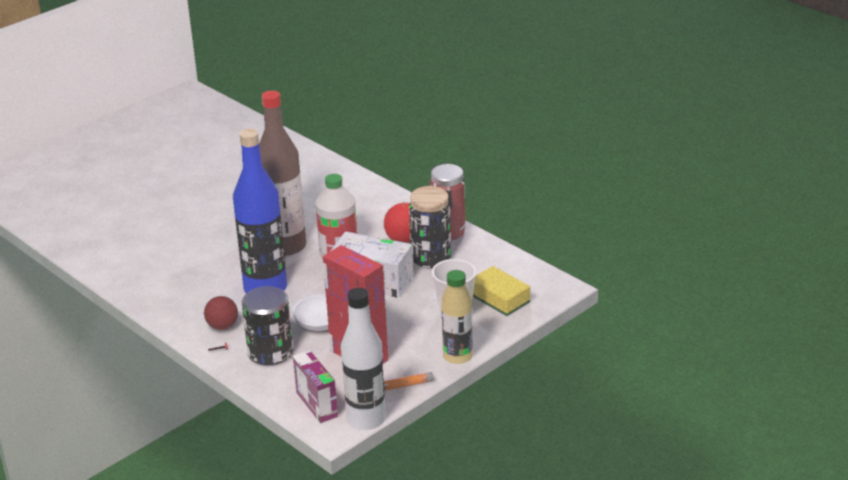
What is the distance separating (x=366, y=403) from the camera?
7.279 ft

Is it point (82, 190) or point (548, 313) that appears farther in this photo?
point (82, 190)

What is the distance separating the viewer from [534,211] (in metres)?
4.385

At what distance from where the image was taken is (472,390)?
3703mm

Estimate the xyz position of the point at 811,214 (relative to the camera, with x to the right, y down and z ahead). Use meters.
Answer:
(1.122, -0.074, 4.326)

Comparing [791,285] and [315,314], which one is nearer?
[315,314]

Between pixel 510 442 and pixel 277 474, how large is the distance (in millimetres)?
553

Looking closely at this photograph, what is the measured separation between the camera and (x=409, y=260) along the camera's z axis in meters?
2.542

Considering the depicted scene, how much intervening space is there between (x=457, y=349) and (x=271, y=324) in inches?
11.61

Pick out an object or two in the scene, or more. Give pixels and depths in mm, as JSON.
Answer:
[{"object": "bottle", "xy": [457, 319], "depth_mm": 2326}]

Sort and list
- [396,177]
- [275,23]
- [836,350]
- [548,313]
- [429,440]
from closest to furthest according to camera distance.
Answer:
[548,313] < [429,440] < [836,350] < [396,177] < [275,23]

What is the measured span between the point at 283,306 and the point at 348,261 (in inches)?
5.23

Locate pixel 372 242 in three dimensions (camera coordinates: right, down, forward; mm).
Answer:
(-88, 4, 2548)

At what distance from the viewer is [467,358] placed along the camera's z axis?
2.375 metres

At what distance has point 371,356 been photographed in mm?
2175

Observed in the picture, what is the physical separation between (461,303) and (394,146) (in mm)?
2453

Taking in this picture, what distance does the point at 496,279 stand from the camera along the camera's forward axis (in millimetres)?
2506

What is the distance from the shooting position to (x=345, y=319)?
234.3 cm
